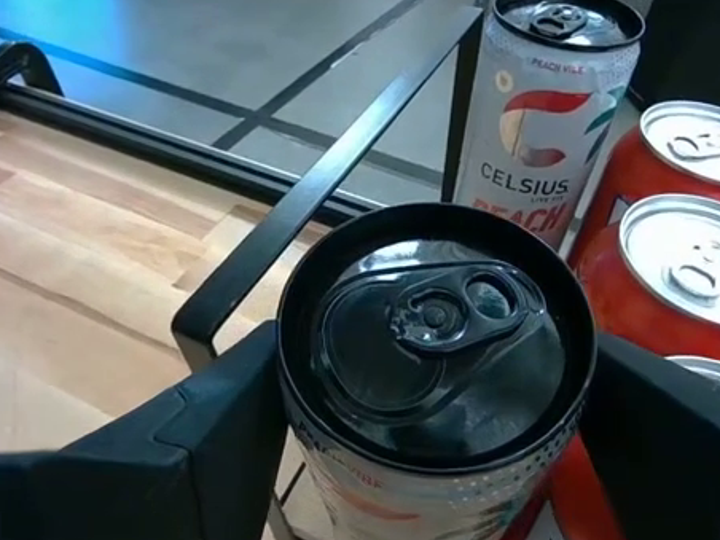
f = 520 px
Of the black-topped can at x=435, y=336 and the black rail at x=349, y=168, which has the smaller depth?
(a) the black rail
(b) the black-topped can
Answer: b
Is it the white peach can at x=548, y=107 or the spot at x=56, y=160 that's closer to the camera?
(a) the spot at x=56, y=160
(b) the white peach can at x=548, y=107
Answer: b
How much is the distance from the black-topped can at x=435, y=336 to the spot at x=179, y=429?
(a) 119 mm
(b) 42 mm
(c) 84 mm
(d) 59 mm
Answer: b
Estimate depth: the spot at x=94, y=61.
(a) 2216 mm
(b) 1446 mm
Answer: a
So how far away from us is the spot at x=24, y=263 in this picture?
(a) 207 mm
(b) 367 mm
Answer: b
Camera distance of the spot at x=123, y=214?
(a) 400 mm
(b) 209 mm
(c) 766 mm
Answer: a
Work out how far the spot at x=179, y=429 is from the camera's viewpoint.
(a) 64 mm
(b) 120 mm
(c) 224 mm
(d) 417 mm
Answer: a
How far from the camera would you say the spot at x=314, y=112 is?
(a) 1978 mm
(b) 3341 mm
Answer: a
